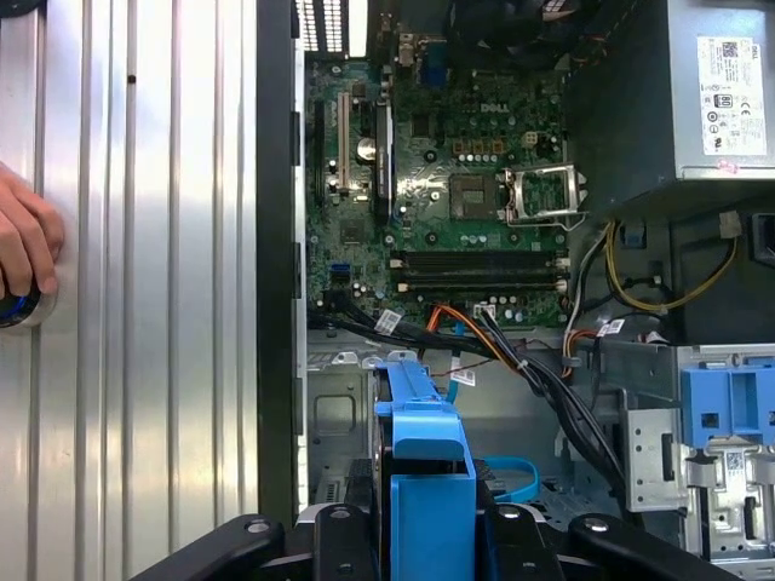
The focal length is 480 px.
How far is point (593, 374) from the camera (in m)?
0.368
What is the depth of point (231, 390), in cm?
43.1
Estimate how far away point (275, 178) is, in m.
0.267
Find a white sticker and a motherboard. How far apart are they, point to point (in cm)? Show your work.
White sticker: at (730, 61), depth ≈ 30.7 cm
Motherboard: at (415, 142), depth ≈ 43.7 cm
Gap across the image ≈ 19.6 cm
Depth gap = 43.7 - 30.7 = 13.0 cm
Total distance = √(gap across the image² + depth gap²) = √(19.6² + 13.0²) = 23.5 cm
